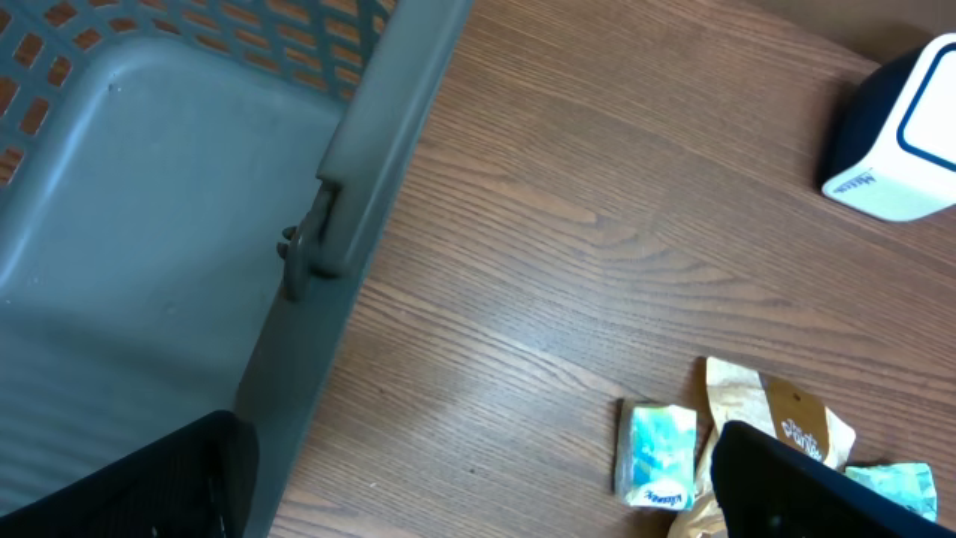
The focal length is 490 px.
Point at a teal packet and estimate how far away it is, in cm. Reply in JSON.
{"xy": [659, 426], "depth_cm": 35.5}
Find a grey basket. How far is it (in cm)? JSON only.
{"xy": [184, 103], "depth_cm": 34.8}
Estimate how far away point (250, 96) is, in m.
0.355
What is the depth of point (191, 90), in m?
0.350
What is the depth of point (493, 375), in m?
0.377
